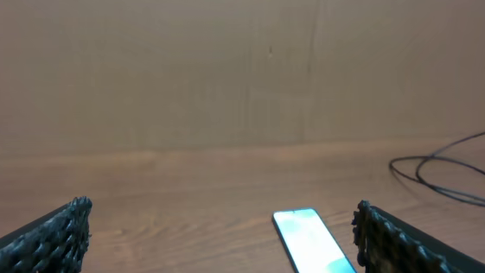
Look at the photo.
Counting only the direction the gripper points, the phone located at (315, 254) is ahead of the jaw tips by 19.0 centimeters.
The phone located at (315, 254) lies to the gripper's right.
